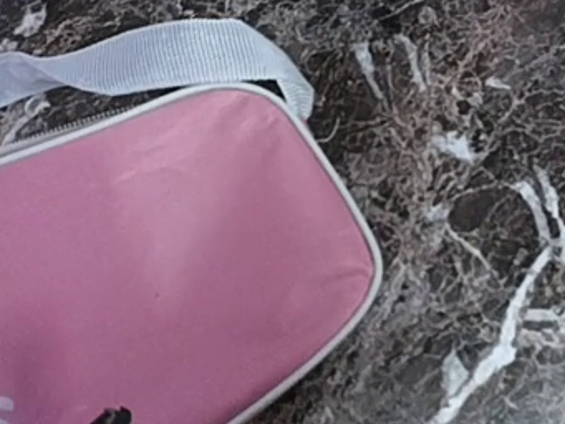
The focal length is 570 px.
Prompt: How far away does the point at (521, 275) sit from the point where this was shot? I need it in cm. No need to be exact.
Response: About 17 cm from the camera.

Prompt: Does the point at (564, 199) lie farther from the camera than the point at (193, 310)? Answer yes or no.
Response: Yes.

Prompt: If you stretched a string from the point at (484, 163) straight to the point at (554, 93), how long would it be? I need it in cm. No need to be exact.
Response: That's roughly 4 cm.

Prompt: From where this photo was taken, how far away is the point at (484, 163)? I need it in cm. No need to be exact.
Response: The depth is 18 cm.

